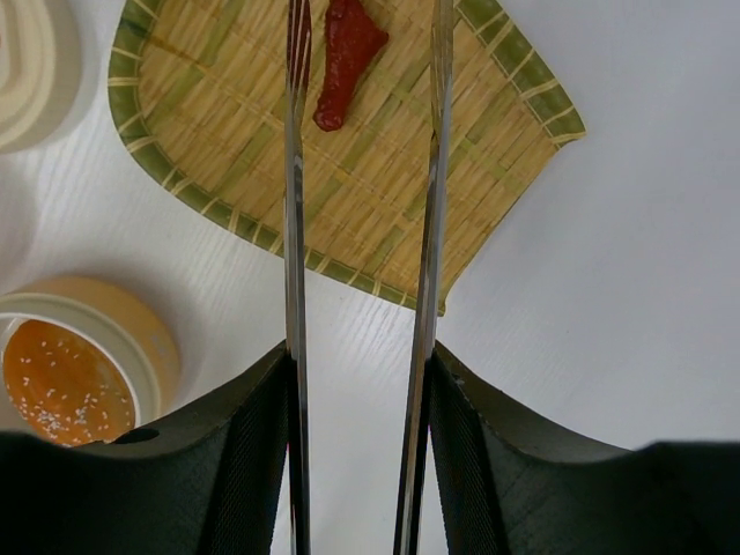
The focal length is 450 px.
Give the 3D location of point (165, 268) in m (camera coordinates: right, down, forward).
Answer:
(-0.122, -0.008, 0.271)

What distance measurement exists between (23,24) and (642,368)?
409 mm

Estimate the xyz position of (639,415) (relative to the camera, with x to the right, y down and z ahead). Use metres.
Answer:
(0.194, 0.096, 0.322)

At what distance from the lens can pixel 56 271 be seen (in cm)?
26.8

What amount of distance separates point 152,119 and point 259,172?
5.7cm

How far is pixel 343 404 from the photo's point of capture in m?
0.306

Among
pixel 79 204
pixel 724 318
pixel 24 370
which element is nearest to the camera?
pixel 24 370

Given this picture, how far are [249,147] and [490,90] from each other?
0.128 m

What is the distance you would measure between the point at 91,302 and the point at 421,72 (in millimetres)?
211

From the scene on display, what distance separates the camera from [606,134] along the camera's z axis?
259 mm

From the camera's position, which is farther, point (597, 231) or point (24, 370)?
point (597, 231)

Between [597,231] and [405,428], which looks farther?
[405,428]

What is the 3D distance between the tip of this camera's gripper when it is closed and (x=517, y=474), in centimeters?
9.9

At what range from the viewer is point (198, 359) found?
0.954 ft

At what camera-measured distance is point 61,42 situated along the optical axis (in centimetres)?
22.0

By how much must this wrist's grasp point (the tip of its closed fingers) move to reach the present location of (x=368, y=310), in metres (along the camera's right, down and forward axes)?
(0.003, -0.002, 0.137)

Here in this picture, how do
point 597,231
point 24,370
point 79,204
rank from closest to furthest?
point 24,370 < point 79,204 < point 597,231

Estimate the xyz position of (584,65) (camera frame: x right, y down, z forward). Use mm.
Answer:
(118, -119, 247)

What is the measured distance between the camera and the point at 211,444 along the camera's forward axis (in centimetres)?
6.5

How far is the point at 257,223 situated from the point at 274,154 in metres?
0.040

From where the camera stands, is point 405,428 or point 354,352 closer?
point 354,352

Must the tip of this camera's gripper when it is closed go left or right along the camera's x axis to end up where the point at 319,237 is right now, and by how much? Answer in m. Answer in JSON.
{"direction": "left", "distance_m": 0.023}

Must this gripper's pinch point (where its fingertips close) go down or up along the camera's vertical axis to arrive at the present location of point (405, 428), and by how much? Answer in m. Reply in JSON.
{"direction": "down", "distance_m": 0.082}

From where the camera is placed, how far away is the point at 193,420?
0.080 metres

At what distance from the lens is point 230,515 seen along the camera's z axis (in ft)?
0.234

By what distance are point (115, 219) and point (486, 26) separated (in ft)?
0.736

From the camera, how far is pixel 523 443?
66mm
